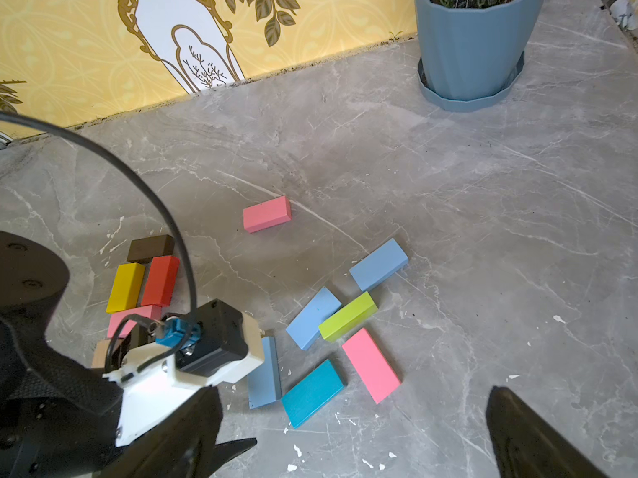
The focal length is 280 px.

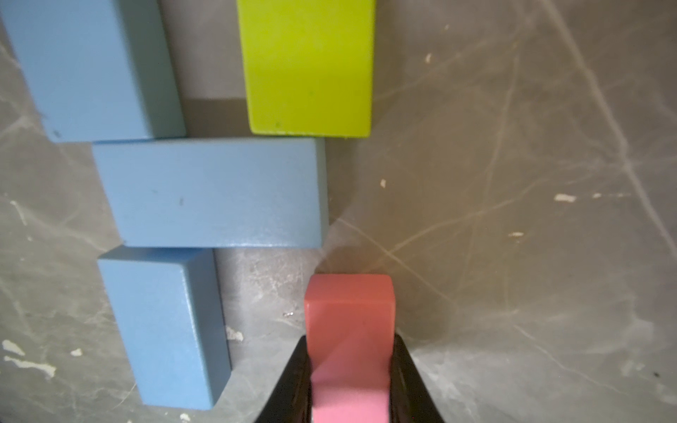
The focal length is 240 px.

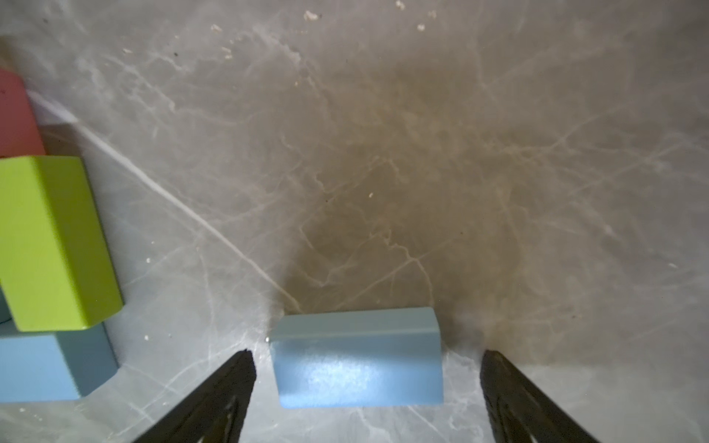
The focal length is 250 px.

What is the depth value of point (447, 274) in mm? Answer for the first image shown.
Around 294 millimeters
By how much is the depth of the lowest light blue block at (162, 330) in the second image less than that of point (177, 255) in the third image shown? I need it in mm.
21 millimeters
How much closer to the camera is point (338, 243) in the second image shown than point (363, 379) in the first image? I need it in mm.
183 millimeters
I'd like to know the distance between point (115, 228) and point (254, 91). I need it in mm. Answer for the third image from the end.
Around 303 millimeters
